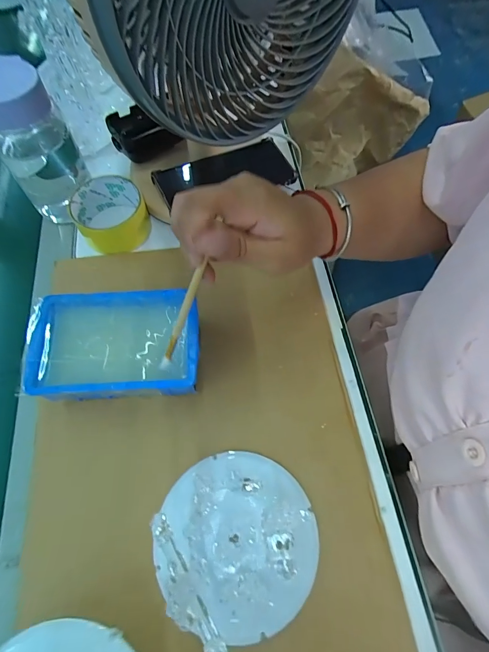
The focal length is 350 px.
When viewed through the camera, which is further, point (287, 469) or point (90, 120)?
point (90, 120)

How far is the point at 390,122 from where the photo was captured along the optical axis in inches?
36.49

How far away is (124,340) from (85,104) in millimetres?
356

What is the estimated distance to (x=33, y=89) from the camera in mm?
312

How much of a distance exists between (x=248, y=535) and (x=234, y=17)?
38.2cm

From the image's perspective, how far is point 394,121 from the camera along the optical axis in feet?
3.034

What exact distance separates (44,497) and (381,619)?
0.297 m

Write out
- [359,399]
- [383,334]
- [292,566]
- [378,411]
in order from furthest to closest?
1. [383,334]
2. [378,411]
3. [359,399]
4. [292,566]

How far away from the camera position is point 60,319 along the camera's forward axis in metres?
0.322

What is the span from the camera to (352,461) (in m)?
0.316

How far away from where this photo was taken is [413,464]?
263 millimetres

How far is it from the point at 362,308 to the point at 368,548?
0.359 meters

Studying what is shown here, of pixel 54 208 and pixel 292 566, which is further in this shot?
pixel 54 208

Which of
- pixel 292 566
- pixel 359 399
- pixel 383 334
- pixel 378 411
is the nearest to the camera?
pixel 292 566

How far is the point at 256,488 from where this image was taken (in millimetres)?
293

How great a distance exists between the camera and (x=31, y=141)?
34.9 cm

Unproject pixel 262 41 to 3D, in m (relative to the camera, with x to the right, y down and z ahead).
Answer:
(0.014, -0.220, 0.269)

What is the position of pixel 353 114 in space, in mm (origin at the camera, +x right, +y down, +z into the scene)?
(265, -517, 848)

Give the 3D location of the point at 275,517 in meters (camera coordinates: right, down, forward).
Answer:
(0.025, 0.156, 0.283)

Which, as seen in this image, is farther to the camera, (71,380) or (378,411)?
(378,411)

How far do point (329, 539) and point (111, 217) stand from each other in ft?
1.440

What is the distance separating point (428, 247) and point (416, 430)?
19.9 centimetres

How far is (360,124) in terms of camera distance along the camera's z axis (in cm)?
89.3
